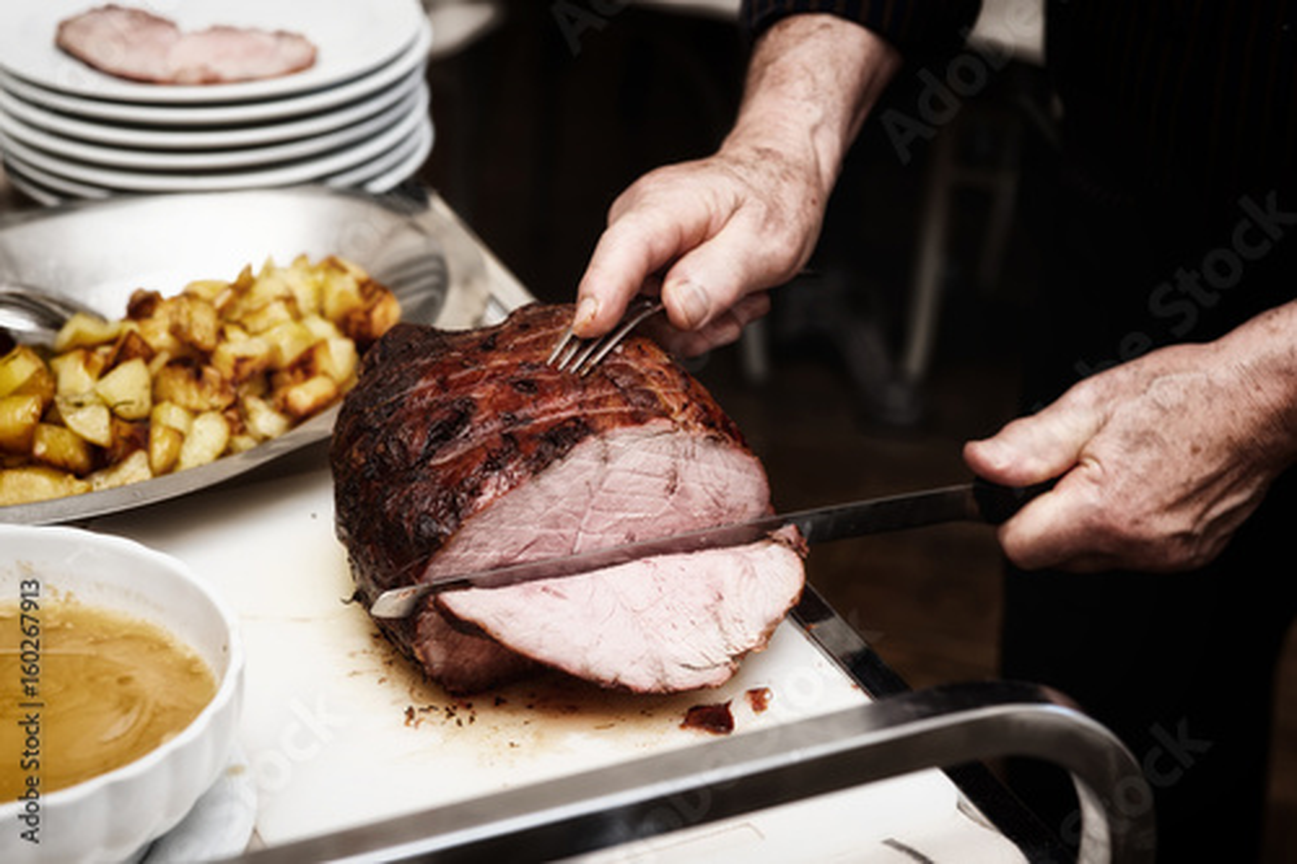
### How far back from the lens is the carving knife?
A. 99.9 cm
B. 31.2 cm
C. 55.8 cm
A

### How far back from the lens is the point at (1280, 58)?
A. 112.8 cm
B. 59.5 cm
A

### How far back from the lens is the point at (1168, 691)?
A. 87.1 cm
B. 133.6 cm
B

### How far back from the lens is the point at (559, 598)?
A. 447.8 cm
B. 209.6 cm
C. 956.9 cm
D. 98.1 cm
D

### How far back from the lens is the point at (1049, 520)?
A. 18.6 cm
B. 32.8 cm
C. 57.8 cm
D. 101.9 cm
D

### what's the real distance the point at (1168, 691) to the carving knife at (743, 533)
A. 20.9 cm
B. 99.4 cm
C. 45.6 cm
C

